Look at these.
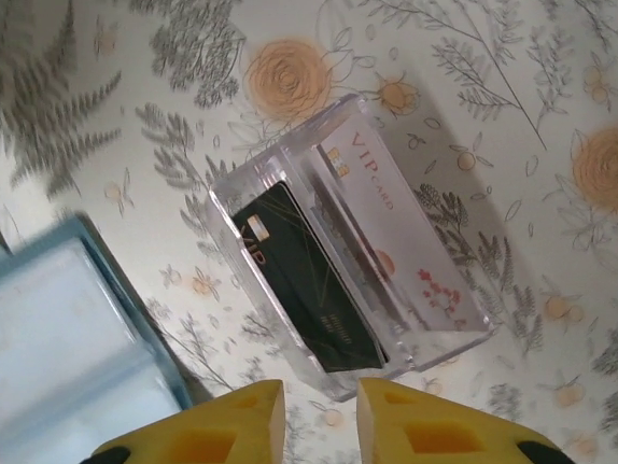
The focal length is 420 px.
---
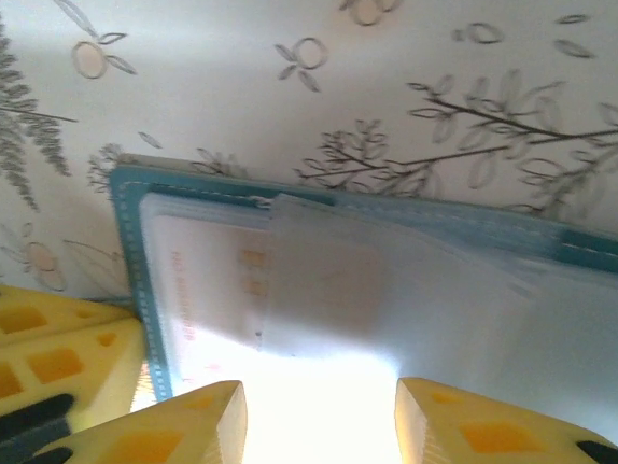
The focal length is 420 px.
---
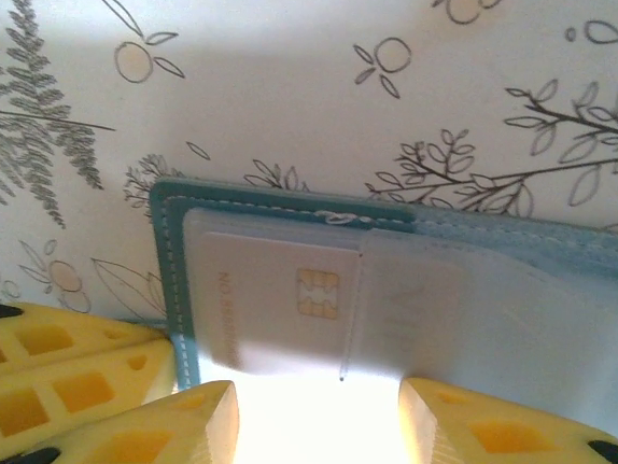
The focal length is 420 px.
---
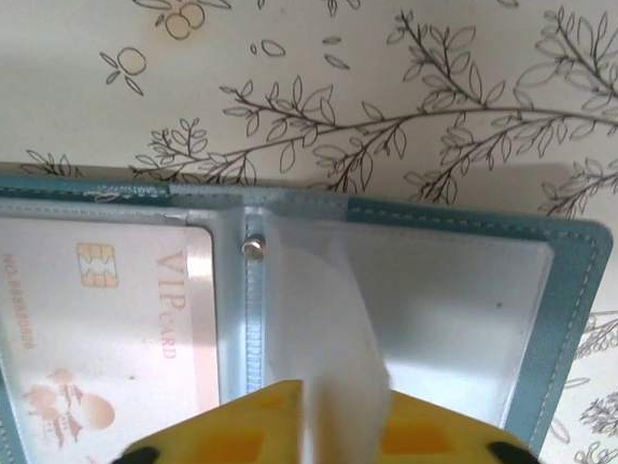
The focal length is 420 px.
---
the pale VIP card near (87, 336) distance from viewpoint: 4 inches
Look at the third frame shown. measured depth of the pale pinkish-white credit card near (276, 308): 4 inches
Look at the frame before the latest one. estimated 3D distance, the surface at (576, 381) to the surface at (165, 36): 4 inches
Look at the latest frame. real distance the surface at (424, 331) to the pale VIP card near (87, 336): 3 inches
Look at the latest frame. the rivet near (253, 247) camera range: 4 inches
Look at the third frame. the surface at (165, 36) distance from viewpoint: 3 inches
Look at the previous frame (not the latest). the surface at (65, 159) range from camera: 4 inches
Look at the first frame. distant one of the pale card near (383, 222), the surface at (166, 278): the surface at (166, 278)
